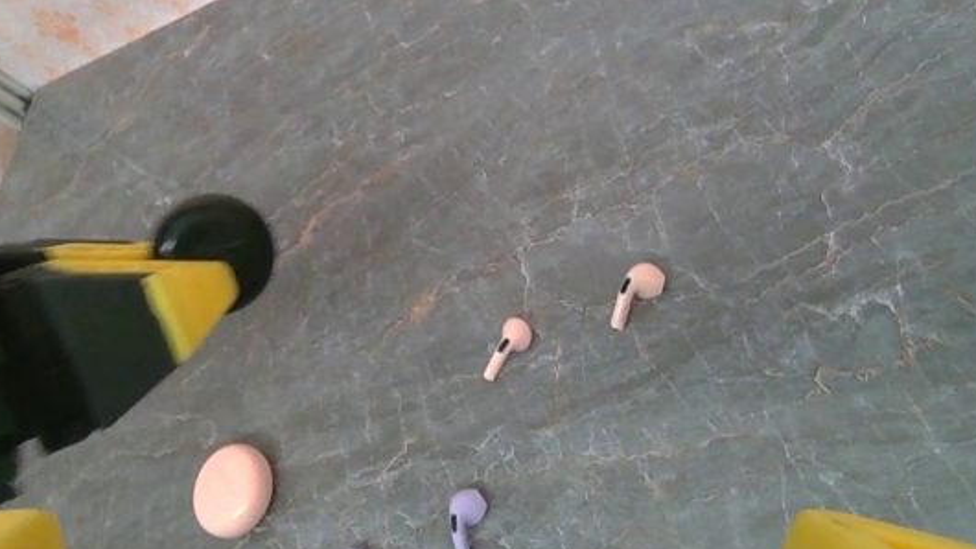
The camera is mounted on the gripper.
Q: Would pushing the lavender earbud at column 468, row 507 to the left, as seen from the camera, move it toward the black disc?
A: yes
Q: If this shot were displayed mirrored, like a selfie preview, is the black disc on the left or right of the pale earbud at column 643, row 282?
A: right
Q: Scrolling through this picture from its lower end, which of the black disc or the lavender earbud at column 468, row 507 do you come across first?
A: the lavender earbud
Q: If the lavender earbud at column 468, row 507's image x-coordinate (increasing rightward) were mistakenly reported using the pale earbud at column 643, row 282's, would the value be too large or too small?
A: too large
